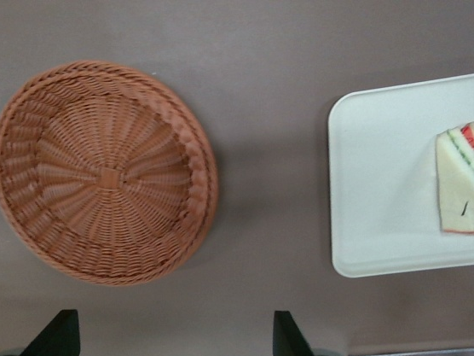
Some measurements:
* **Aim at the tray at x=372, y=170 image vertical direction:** up
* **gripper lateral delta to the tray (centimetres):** right by 24.4
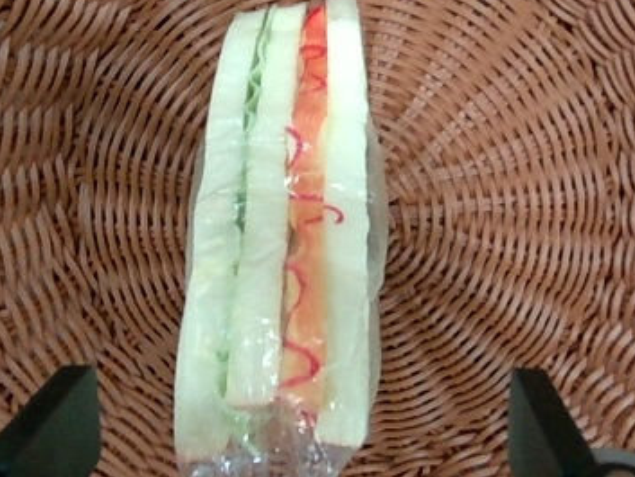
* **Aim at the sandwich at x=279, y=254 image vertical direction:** up
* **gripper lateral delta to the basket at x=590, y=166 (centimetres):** right by 10.2
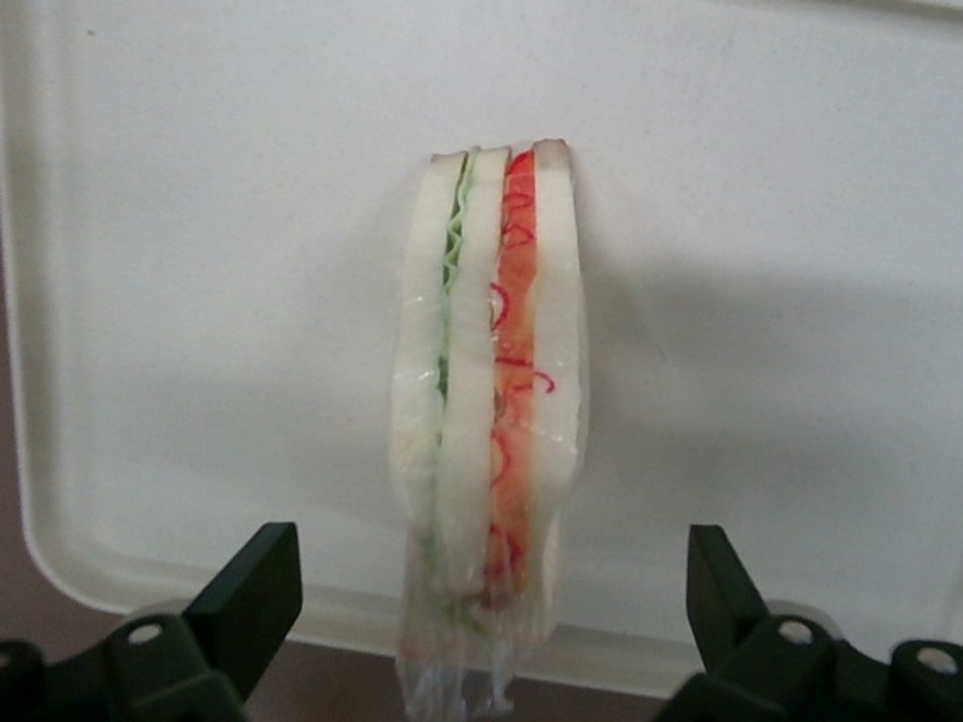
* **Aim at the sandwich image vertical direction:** up
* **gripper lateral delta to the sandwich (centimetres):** left by 0.2
